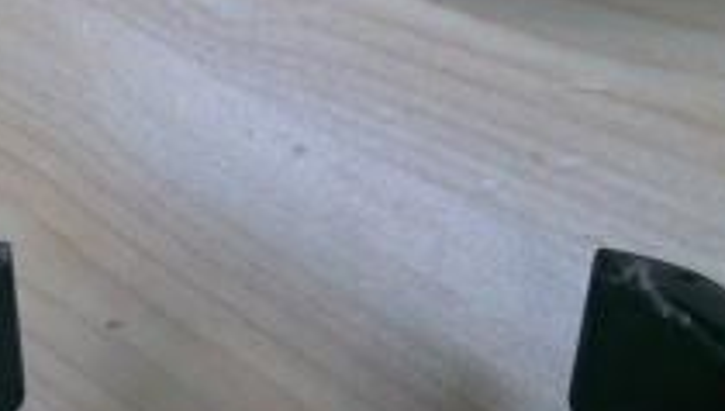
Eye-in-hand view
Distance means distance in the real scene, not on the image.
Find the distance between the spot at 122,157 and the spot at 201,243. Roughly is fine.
roughly 2 cm
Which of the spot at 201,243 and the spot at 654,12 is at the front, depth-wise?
Pretty sure it's the spot at 201,243.
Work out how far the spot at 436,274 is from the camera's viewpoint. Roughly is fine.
Approximately 13 cm.
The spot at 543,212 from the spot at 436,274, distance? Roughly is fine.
Close to 2 cm.
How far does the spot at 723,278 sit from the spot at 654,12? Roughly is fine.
It's about 5 cm.
